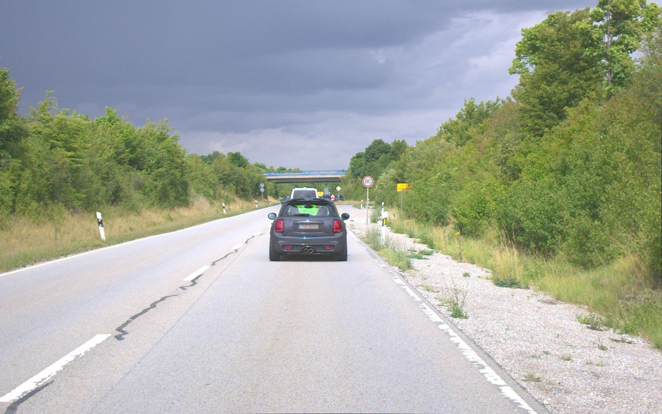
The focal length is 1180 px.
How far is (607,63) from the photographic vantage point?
150ft

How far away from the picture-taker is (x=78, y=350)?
11556mm

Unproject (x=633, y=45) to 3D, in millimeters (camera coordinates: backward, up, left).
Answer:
(-40683, 5375, -10489)

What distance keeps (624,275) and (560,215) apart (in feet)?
19.2

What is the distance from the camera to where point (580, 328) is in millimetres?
15266

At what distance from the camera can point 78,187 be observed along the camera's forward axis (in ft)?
167

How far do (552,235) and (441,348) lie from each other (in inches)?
562

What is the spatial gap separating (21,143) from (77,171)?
453 cm

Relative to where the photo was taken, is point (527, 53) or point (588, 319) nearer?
point (588, 319)

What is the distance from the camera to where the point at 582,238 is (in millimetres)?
21707

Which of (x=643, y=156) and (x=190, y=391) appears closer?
(x=190, y=391)

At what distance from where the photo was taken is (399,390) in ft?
30.7

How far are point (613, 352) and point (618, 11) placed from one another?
98.1 feet

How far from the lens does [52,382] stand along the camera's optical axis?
31.5 ft

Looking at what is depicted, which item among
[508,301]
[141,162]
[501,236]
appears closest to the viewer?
[508,301]

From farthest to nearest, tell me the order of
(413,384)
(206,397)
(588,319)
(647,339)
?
1. (588,319)
2. (647,339)
3. (413,384)
4. (206,397)

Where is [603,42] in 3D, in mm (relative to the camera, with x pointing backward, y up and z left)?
(-41219, 5538, -9599)

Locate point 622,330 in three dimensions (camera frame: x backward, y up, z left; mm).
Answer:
(-15126, -1621, -3765)

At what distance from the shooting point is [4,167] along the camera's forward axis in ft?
137

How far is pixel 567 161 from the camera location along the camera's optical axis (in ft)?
106

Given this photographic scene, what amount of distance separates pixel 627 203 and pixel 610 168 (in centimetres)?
532

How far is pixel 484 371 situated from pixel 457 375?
15.0 inches

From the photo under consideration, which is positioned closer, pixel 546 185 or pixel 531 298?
pixel 531 298
